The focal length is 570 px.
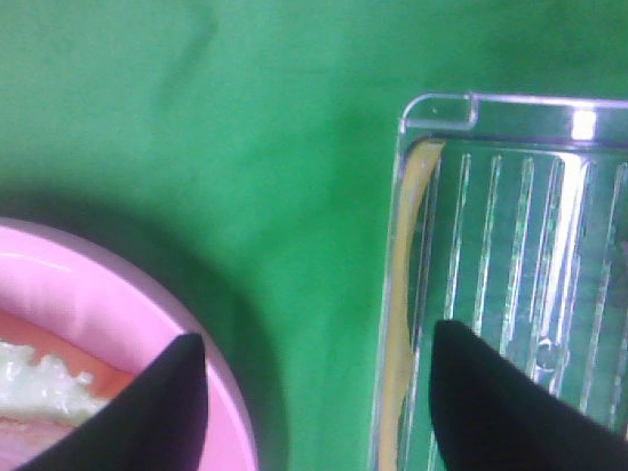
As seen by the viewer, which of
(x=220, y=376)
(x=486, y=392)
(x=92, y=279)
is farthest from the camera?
(x=92, y=279)

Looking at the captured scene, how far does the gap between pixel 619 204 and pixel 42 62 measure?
0.739ft

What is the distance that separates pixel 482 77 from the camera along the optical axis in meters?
0.210

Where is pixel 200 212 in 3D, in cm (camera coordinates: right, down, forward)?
(-4.5, -0.9, 22.7)

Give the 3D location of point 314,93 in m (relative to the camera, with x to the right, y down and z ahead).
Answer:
(0.000, -0.054, 0.215)

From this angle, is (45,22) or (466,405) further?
(45,22)

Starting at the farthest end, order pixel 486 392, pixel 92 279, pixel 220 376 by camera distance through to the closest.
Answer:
1. pixel 92 279
2. pixel 220 376
3. pixel 486 392

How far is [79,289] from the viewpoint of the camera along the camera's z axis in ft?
0.762

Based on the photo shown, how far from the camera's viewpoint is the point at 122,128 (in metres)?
0.222

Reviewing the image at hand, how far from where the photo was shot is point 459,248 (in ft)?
0.736

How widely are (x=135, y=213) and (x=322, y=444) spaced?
0.124 metres

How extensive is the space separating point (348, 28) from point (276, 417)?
0.160 meters

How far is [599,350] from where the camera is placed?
0.228m

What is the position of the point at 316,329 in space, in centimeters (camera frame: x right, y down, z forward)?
(0.1, 3.8, 23.4)

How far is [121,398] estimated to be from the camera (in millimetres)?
91

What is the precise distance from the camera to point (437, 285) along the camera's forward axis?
22.7cm

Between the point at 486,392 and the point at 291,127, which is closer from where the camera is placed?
the point at 486,392

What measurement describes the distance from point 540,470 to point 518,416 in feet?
0.040

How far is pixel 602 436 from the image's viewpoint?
0.254 feet

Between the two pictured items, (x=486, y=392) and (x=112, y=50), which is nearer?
(x=486, y=392)

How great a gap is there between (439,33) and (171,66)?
0.101 m

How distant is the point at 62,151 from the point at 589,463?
0.213 m

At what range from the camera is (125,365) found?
236mm
